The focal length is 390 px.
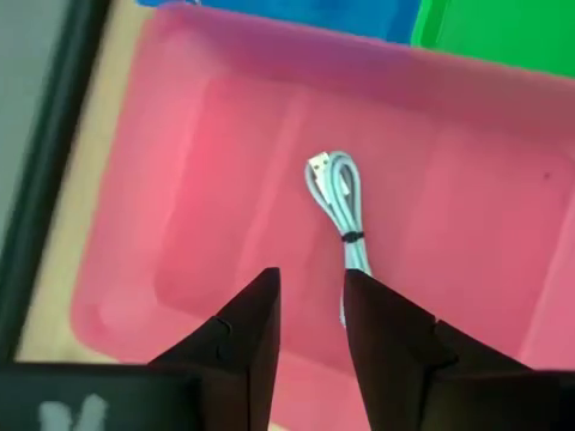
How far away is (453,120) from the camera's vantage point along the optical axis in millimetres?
229

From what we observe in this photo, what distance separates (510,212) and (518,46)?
0.308 feet

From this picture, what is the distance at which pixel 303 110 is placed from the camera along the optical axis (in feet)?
0.805

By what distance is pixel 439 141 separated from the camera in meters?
0.232

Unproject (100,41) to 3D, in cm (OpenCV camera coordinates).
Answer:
(-13.2, -12.2, 26.7)

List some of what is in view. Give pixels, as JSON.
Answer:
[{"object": "grey-blue cable", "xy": [338, 205]}]

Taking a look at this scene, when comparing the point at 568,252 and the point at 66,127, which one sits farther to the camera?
the point at 66,127

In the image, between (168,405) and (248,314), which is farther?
(248,314)

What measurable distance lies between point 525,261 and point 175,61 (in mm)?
232

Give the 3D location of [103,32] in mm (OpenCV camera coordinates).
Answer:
(-129, -128, 267)

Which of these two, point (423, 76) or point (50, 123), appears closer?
point (423, 76)

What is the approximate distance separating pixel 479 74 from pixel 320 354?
0.177 m

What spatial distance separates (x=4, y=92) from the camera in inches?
38.92

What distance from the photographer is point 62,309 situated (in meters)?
0.272

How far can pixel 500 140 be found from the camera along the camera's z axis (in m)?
0.225

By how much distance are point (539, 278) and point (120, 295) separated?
9.69 inches

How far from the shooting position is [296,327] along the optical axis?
0.244 metres

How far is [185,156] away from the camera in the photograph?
254mm
